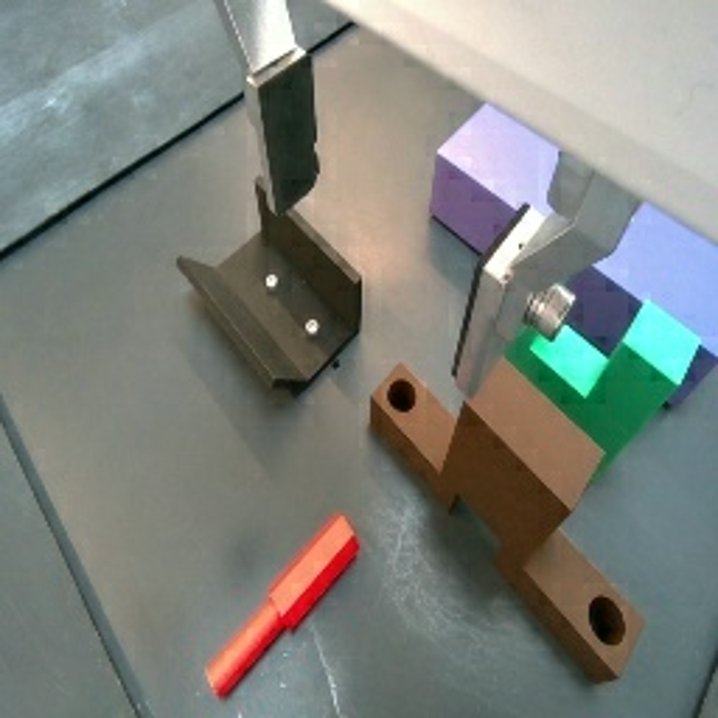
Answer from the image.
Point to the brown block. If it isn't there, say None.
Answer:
x=520, y=472
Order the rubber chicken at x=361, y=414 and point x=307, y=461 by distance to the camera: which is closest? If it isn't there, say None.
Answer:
None
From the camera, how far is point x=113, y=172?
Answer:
432 millimetres
